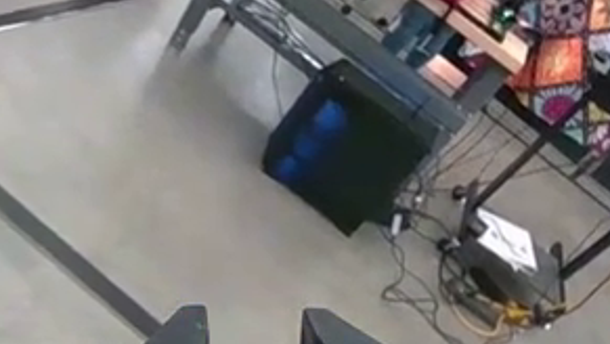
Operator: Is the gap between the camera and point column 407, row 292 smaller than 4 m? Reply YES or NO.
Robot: YES
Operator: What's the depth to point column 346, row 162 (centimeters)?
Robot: 271.6 cm
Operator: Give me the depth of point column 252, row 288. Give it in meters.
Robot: 2.237 m
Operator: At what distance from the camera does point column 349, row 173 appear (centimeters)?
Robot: 273.4 cm
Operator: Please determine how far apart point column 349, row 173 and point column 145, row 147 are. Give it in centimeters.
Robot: 80.1 cm
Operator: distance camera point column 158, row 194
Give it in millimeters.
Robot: 2320 mm
